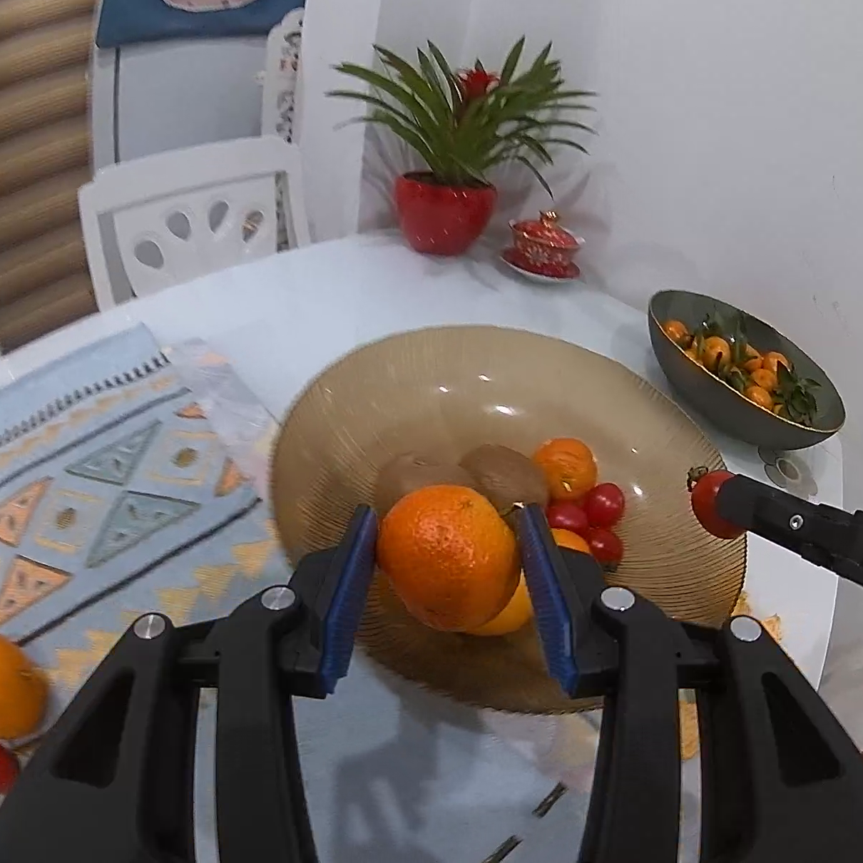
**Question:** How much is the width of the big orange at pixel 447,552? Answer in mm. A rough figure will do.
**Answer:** approx. 35 mm

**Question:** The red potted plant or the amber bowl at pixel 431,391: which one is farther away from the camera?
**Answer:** the red potted plant

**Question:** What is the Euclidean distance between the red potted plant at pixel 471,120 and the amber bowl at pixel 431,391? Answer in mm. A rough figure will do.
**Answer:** approx. 404 mm

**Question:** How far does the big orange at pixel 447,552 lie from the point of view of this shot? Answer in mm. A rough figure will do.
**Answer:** approx. 106 mm

